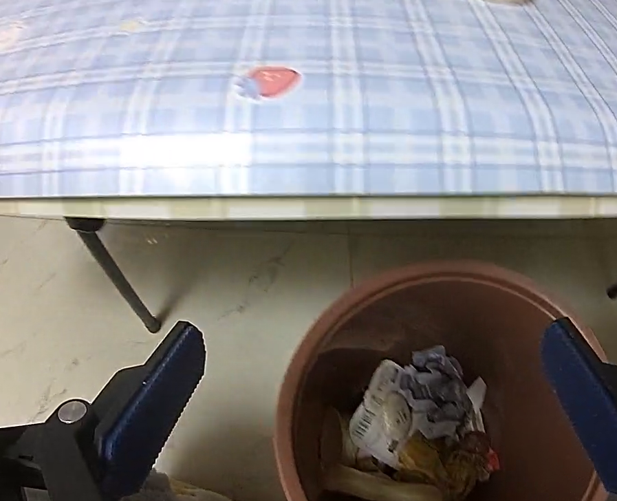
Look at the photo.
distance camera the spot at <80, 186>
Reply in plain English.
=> In this image, the depth of the spot at <80, 186> is roughly 7.4 in.
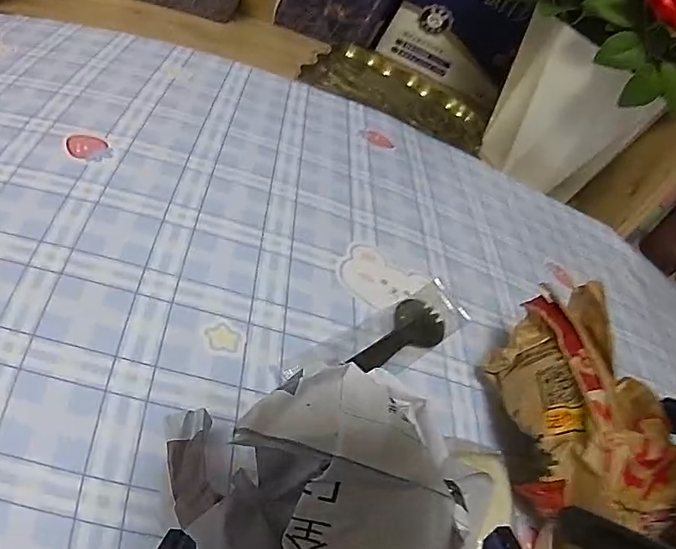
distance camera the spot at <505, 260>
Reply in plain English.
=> In this image, the depth of the spot at <505, 260> is roughly 14.8 in.
